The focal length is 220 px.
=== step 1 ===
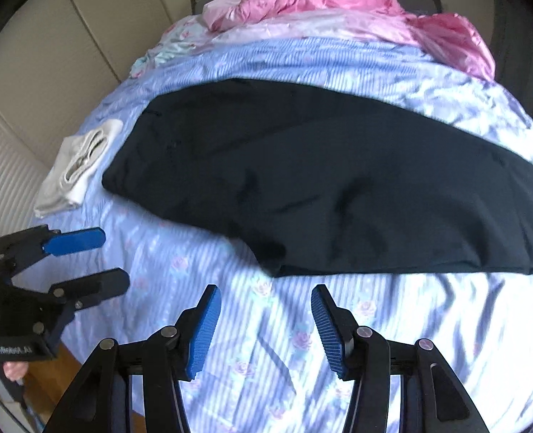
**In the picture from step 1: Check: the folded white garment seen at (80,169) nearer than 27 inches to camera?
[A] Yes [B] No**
[A] Yes

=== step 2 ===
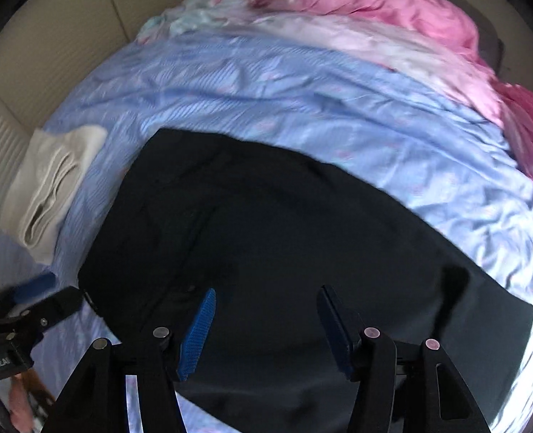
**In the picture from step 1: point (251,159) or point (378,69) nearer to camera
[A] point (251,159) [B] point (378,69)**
[A] point (251,159)

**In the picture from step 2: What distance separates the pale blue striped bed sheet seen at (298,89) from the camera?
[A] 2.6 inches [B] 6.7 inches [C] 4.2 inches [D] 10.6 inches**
[D] 10.6 inches

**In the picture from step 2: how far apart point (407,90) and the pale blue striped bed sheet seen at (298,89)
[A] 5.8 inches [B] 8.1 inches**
[B] 8.1 inches

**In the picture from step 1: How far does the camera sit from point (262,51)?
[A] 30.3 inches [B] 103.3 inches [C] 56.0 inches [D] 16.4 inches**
[D] 16.4 inches

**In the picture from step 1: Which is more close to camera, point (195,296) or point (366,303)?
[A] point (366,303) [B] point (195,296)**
[A] point (366,303)

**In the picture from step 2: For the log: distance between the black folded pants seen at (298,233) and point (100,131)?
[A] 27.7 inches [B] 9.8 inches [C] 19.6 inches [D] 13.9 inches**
[D] 13.9 inches

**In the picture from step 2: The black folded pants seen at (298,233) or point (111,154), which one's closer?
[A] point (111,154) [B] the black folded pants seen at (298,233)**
[B] the black folded pants seen at (298,233)

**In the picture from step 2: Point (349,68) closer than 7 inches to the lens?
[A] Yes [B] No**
[B] No

